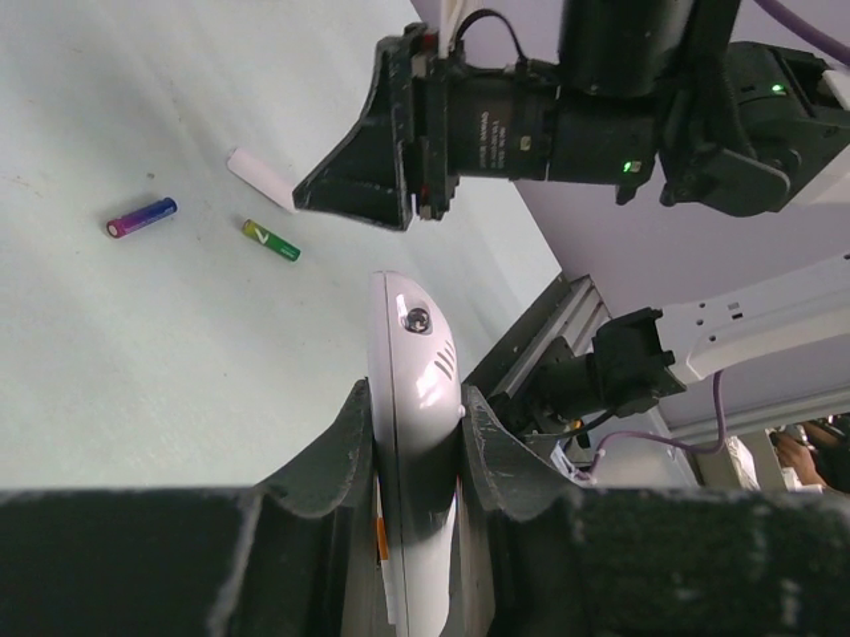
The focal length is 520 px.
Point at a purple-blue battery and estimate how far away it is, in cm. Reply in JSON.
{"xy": [164, 209], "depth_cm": 31.3}
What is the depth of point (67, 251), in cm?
26.9
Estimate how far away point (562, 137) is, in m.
0.263
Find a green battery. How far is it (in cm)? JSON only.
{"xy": [253, 228], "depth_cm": 35.8}
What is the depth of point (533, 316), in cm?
65.5
